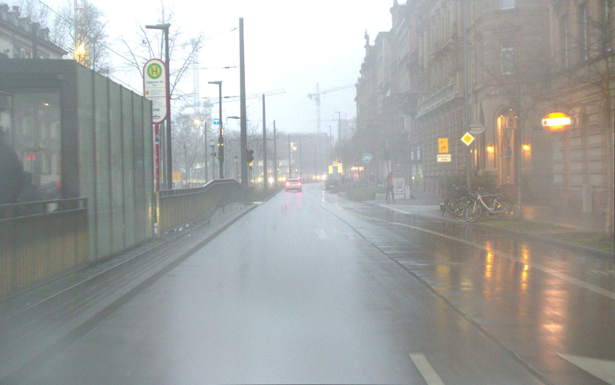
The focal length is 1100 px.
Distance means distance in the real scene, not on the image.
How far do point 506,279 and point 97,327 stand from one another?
114 ft

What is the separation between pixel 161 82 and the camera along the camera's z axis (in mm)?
23528

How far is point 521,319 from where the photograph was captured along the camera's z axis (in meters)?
43.5

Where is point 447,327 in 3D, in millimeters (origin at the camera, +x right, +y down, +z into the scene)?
(5917, 5753, 45724)

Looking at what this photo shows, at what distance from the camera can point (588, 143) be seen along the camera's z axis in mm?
40048

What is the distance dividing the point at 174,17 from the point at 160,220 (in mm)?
7450

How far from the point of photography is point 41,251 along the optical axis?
1090 cm

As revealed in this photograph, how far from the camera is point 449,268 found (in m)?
46.0

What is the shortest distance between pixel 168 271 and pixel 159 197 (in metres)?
5.10

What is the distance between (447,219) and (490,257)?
7.42 feet

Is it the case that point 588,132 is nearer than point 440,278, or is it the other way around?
point 588,132

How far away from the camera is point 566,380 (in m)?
8.34

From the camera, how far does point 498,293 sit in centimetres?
4373

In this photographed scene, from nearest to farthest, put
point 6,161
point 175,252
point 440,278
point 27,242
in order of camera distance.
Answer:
1. point 27,242
2. point 6,161
3. point 175,252
4. point 440,278

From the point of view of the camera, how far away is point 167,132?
23610 mm

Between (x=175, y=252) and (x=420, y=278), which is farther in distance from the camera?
(x=420, y=278)

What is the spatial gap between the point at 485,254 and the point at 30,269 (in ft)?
118

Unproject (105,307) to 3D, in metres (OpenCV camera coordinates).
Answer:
(-2.18, 1.29, 11.99)

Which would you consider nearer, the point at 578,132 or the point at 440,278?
the point at 578,132

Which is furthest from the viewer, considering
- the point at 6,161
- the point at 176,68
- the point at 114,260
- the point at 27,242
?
the point at 176,68

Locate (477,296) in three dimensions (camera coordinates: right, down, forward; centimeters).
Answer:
(691, 431, 4405)

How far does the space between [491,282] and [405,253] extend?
406cm

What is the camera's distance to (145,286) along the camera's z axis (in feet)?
45.2
